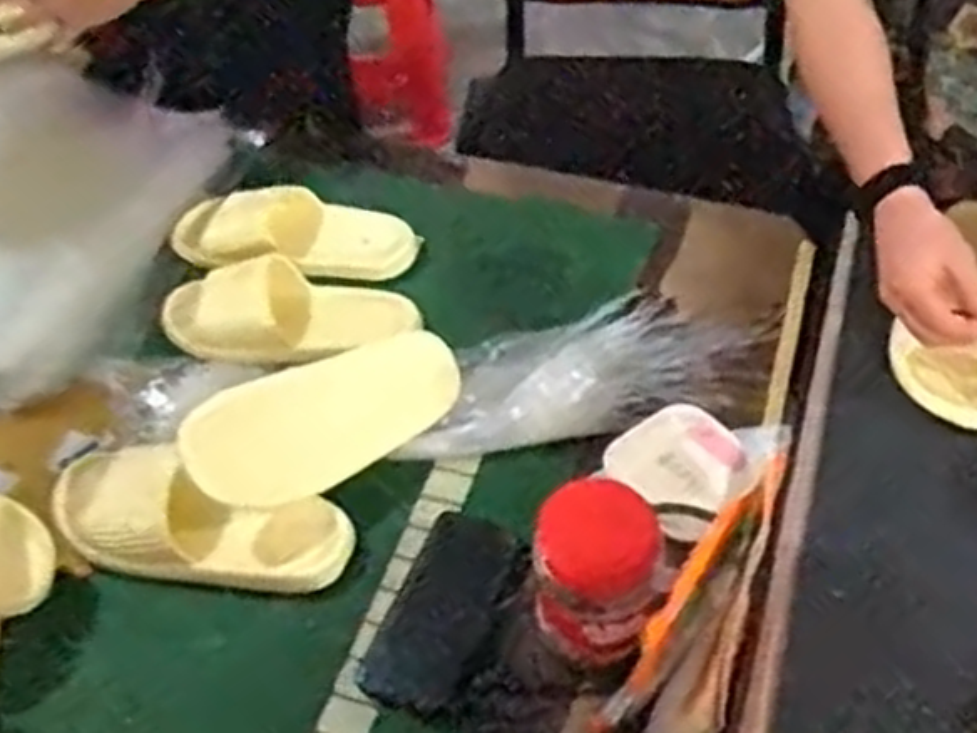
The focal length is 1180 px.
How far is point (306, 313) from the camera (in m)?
1.09
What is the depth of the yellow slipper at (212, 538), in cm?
95.1
